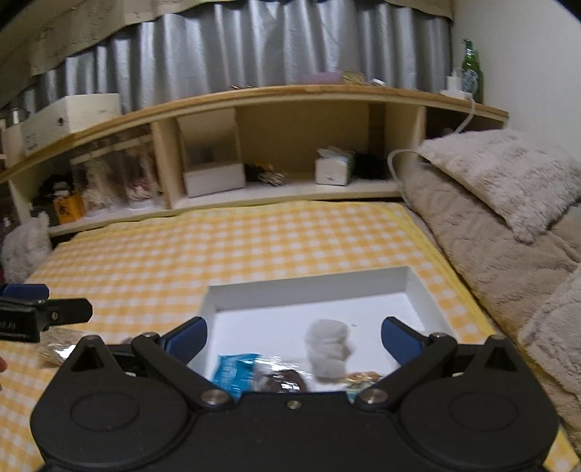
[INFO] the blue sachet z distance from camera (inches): 11.5
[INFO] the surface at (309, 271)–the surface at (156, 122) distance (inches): 20.6
